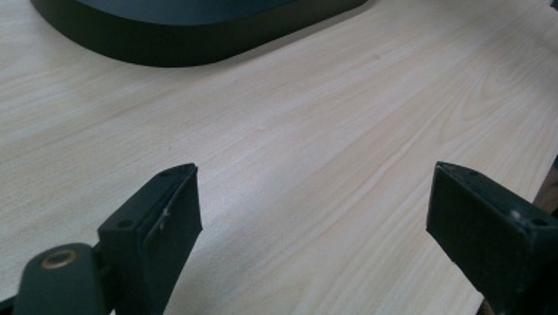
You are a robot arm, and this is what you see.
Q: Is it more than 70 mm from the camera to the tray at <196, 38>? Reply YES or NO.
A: YES
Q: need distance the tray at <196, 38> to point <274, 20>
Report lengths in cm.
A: About 5.8 cm.
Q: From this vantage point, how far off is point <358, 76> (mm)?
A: 224 mm or so.
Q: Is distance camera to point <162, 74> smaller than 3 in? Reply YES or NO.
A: NO
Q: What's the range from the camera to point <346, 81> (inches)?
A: Its depth is about 8.6 in.
